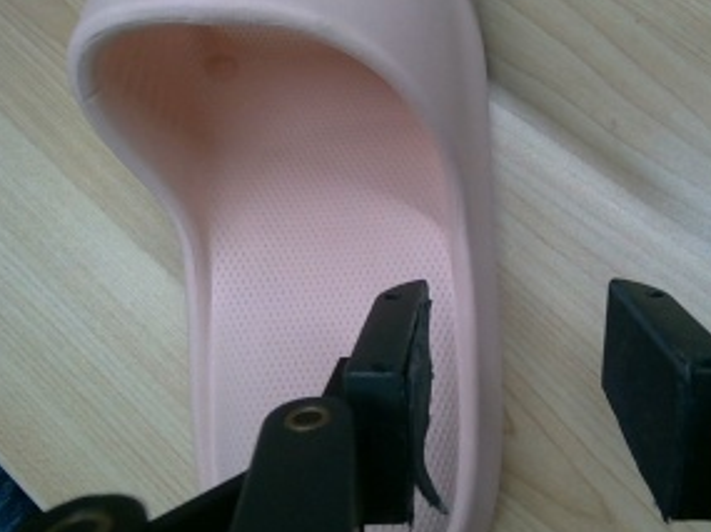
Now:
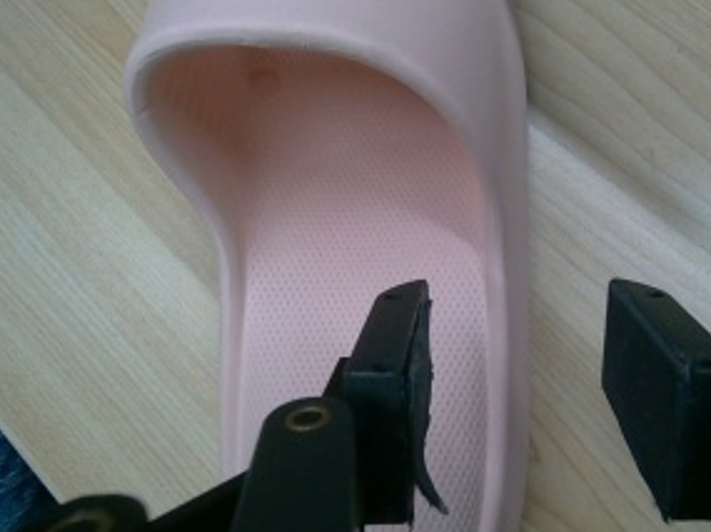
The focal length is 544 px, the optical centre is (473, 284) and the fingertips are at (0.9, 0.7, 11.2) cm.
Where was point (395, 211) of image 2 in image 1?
[359, 192]
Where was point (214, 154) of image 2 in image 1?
[170, 139]
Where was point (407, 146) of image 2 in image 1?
[369, 127]
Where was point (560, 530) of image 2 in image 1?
[537, 500]
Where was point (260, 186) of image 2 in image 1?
[221, 171]
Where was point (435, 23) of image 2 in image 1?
out of view
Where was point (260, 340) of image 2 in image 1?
[229, 327]
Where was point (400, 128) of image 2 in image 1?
[361, 110]
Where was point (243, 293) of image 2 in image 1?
[208, 279]
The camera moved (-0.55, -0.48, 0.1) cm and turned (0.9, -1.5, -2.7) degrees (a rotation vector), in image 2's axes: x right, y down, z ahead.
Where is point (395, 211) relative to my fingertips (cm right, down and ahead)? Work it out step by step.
In image 1: (359, 192)
Lens distortion: small
With the camera's turn undone = (359, 192) rotated by (-0.9, 1.5, 2.7) degrees = (378, 196)
Disparity in x = 378 - 395 = -17 px
Pixels from centre = 378 - 473 = -95 px
Depth = (focal length * move right - pixels from centre * move ahead) / disparity = (544 * (-0.55) - (-95) * 0.1) / (-17) = (-299.2 - (-9.5)) / (-17) = -289.7 / (-17) = 17.0 cm
Right of the camera = (x - centre x) * depth / focal length = (395 - 473) * 17.0 / 544 = -2.4 cm
Down from the camera = (y - centre y) * depth / focal length = (211 - 284) * 17.0 / 544 = -2.3 cm
From the fingertips = (right, down, depth) - fingertips = (-2.4, -2.3, 17.0) - (0.9, 0.7, 11.2) = (-3.3, -3.0, 5.8) cm
Would closing now pinch that exact spot? no
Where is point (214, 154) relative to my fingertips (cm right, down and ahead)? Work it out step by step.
In image 1: (170, 139)
Lens distortion: small
With the camera's turn undone = (170, 139) rotated by (-0.9, 1.5, 2.7) degrees = (196, 137)
Disparity in x = 196 - 214 = -18 px
Pixels from centre = 196 - 473 = -277 px
Depth = (focal length * move right - pixels from centre * move ahead) / disparity = (544 * (-0.55) - (-277) * 0.1) / (-18) = (-299.2 - (-27.7)) / (-18) = -271.5 / (-18) = 15.1 cm
Right of the camera = (x - centre x) * depth / focal length = (214 - 473) * 15.1 / 544 = -7.2 cm
Down from the camera = (y - centre y) * depth / focal length = (154 - 284) * 15.1 / 544 = -3.6 cm
From the fingertips = (right, down, depth) - fingertips = (-7.2, -3.6, 15.1) - (0.9, 0.7, 11.2) = (-8.1, -4.3, 3.9) cm
Would closing now pinch that exact spot? no
